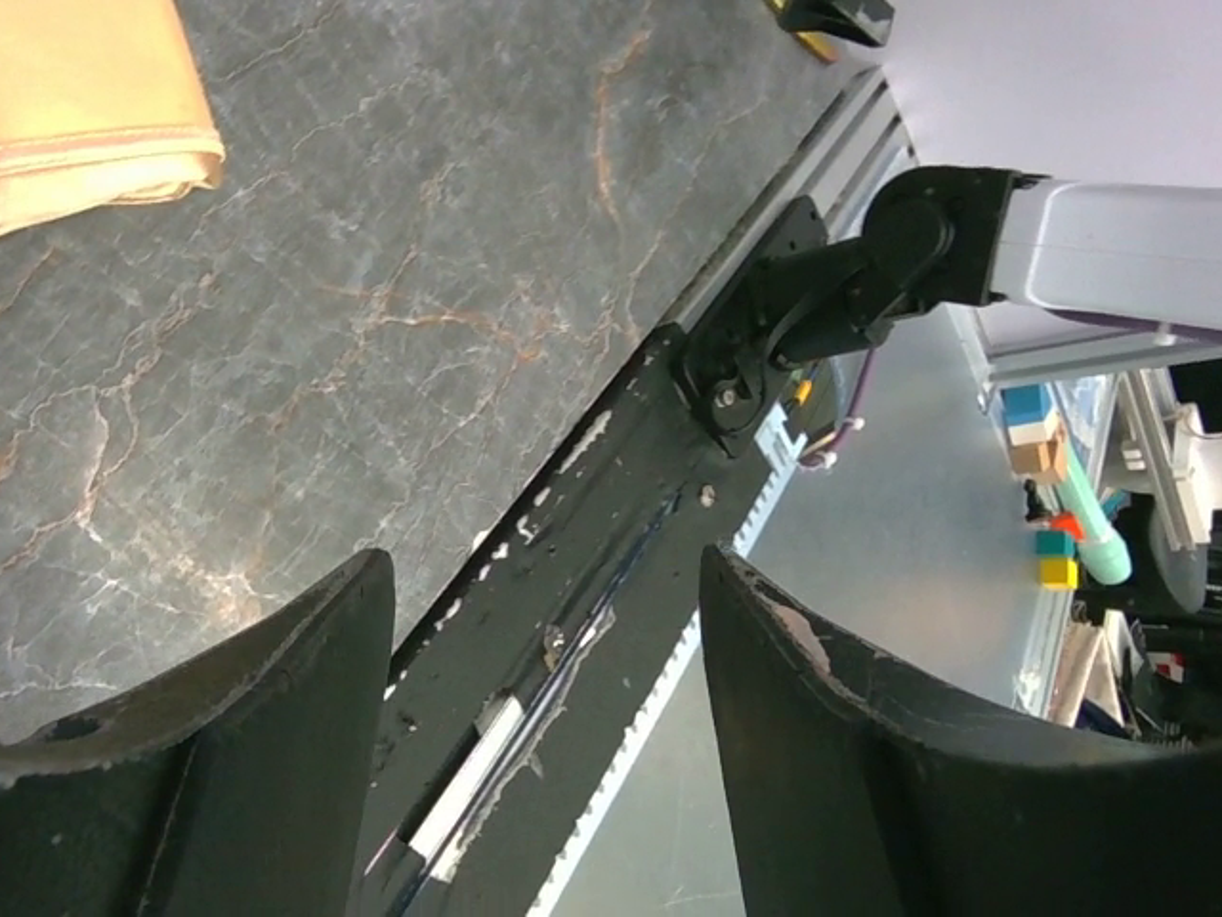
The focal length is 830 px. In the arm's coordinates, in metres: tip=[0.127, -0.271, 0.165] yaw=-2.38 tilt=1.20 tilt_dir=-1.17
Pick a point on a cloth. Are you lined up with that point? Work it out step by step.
Cloth: pixel (37, 100)
Spot straight below the gripper: (214, 582)
Offset right in the picture ≈ -0.067 m
Offset up in the picture ≈ 0.122 m
Picture right, in the arm's axes = (cos(yaw), sin(yaw)) = (cos(-2.38), sin(-2.38)) = (-0.724, -0.690)
Picture up, in the arm's axes = (-sin(yaw), cos(yaw)) = (0.690, -0.724)
Move = offset right × picture right + offset up × picture up = -0.067 × (-0.724, -0.690) + 0.122 × (0.690, -0.724) = (0.133, -0.042) m
Target = tip + move = (0.127, -0.271) + (0.133, -0.042) = (0.260, -0.313) m
Length of the move = √(0.133² + (-0.042)²) = 0.139 m
Lined up (within 0.02 m)? 0.139 ≥ 0.02, so no
